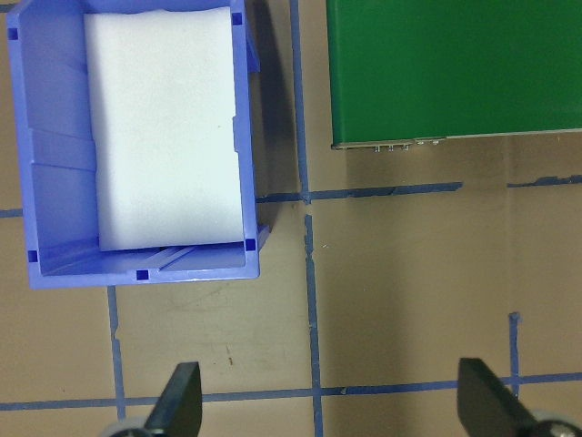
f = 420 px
Estimate the distance from the camera to the surface at (x=294, y=157).
=> 48.9 cm.
Estimate the distance from the camera to the surface at (x=99, y=102).
=> 45.3 cm.
Estimate the distance from the camera to the surface at (x=286, y=254).
=> 49.7 cm.
Estimate the distance from the camera to the surface at (x=185, y=384).
=> 12.4 cm.
Estimate the distance from the camera to the surface at (x=154, y=299).
=> 50.5 cm.
Estimate the distance from the camera to the surface at (x=3, y=137).
=> 49.6 cm.
need distance the surface at (x=351, y=253) to the surface at (x=286, y=254)
=> 7.6 cm.
From the surface at (x=3, y=137), how far is the surface at (x=99, y=102)?
=> 14.5 cm.
